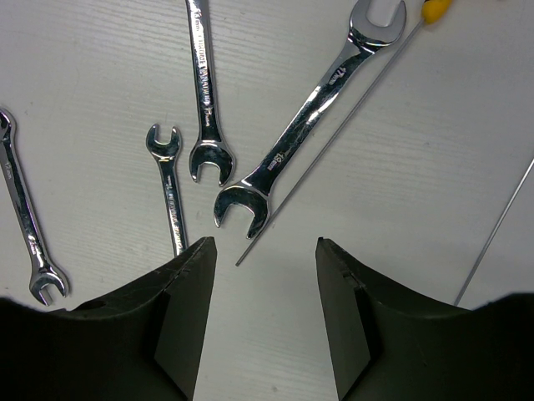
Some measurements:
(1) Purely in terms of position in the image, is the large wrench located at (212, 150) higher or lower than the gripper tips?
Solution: higher
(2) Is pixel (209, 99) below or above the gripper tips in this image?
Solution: above
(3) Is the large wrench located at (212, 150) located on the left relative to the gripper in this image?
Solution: yes
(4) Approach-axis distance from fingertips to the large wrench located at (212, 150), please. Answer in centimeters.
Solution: 8.9
